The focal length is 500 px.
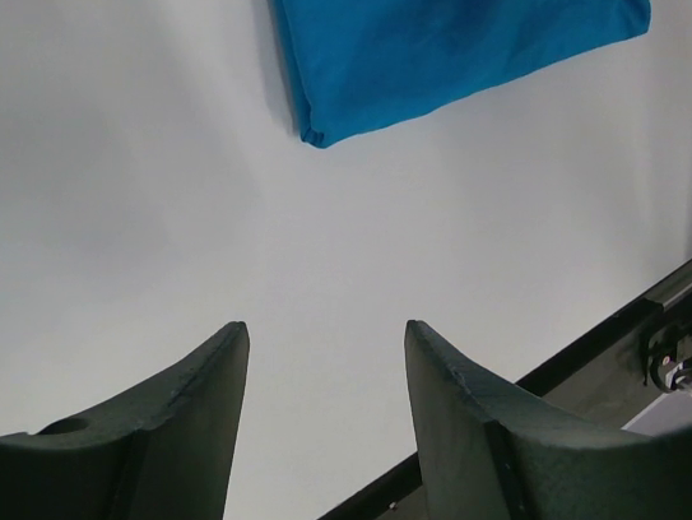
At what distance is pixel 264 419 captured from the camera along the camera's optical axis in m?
0.285

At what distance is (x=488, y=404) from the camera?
0.086 meters

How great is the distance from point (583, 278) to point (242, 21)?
318 mm

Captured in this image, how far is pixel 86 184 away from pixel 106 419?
15.2cm

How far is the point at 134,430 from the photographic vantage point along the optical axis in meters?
0.070

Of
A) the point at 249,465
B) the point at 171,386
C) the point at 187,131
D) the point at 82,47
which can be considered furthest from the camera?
the point at 249,465

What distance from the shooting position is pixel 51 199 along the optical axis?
195mm

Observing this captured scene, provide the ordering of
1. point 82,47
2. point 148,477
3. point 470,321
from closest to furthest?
point 148,477 → point 82,47 → point 470,321

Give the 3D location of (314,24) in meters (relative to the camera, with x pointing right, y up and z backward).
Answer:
(-0.014, 0.102, -0.216)

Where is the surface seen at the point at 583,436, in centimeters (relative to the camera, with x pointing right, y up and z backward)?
(3.2, -2.4, -6.8)

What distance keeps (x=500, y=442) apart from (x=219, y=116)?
18.9 cm

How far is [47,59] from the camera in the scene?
0.180 meters

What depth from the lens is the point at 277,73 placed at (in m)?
0.225

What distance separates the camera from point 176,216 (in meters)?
0.222

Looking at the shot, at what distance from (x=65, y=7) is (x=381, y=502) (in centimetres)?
35.6

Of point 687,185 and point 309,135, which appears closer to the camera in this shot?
point 309,135

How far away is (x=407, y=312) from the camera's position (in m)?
0.314

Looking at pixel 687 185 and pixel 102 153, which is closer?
pixel 102 153

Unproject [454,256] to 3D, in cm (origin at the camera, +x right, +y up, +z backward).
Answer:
(6.8, 0.3, -31.8)

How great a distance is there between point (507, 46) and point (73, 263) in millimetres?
243

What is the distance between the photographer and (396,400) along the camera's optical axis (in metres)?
0.337

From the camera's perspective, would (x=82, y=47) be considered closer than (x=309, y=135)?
Yes

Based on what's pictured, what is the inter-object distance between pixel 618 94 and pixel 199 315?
12.17 inches
